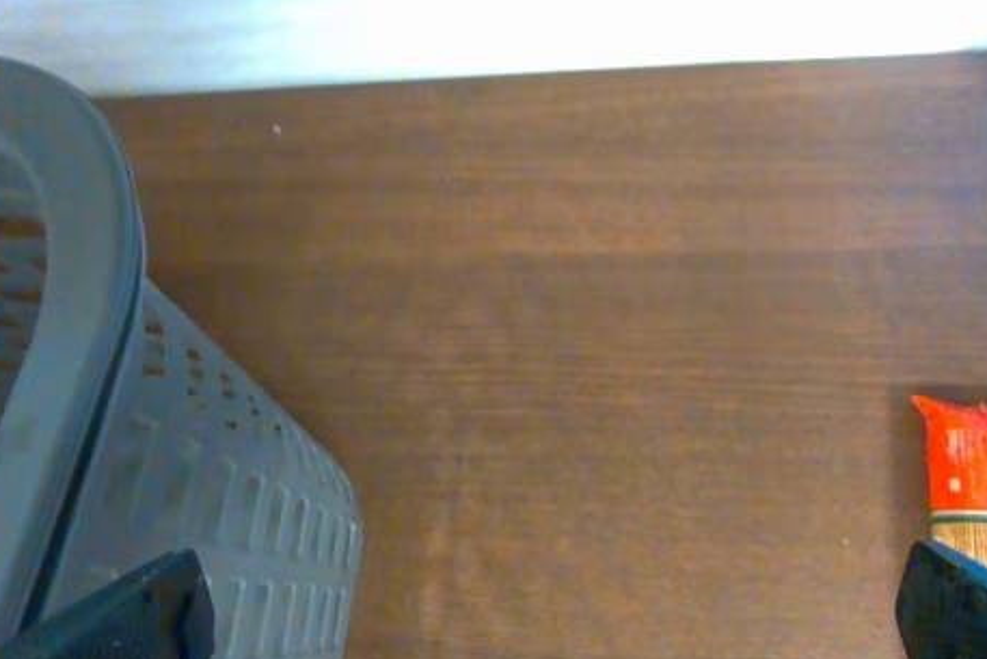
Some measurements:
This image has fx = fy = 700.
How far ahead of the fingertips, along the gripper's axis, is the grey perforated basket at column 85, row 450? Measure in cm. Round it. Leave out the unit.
5

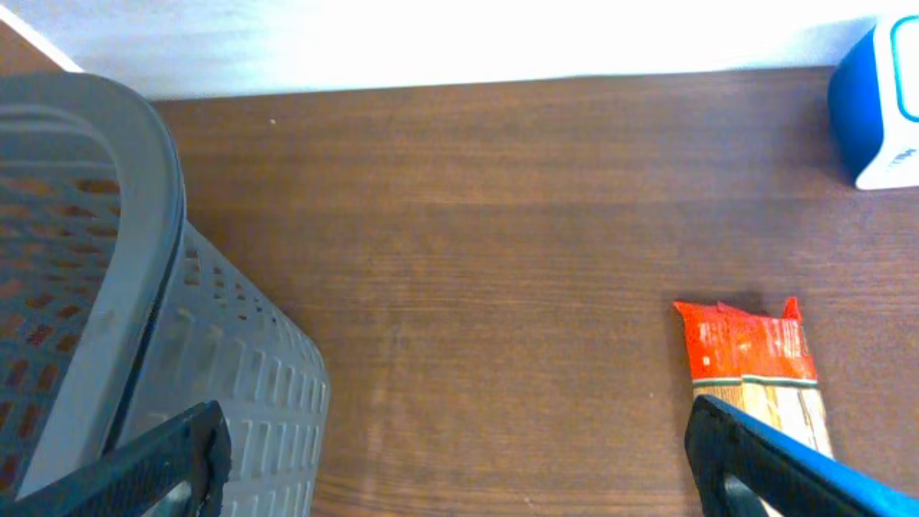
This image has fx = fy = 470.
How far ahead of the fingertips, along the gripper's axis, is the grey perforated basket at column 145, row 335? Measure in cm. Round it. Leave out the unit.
5

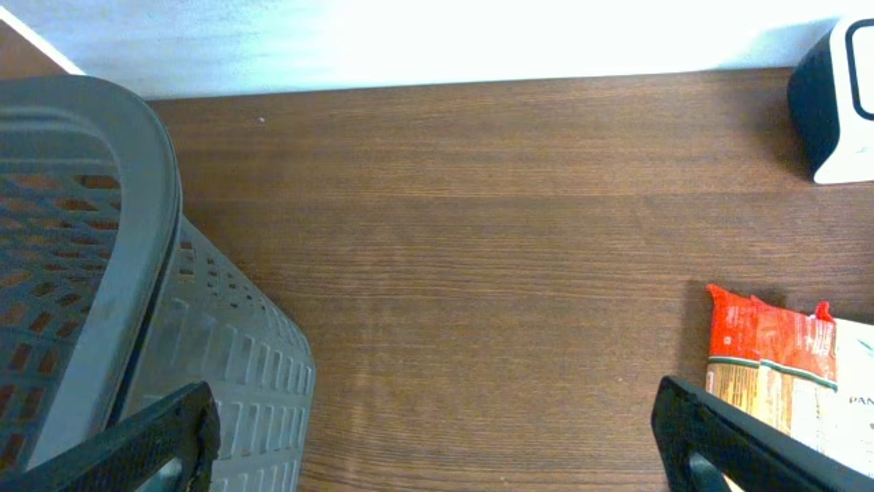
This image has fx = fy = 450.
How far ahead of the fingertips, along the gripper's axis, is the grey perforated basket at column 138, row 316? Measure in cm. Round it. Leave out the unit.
5

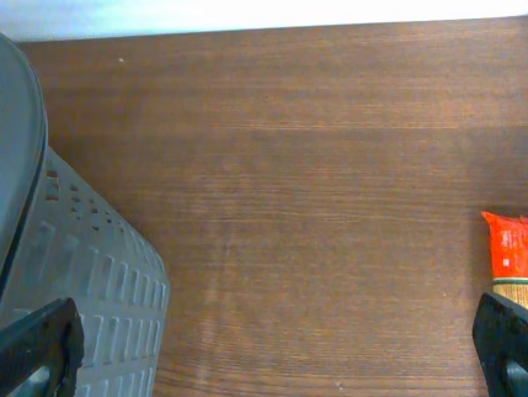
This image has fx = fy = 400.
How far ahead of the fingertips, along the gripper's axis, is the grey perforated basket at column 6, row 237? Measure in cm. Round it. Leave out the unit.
5

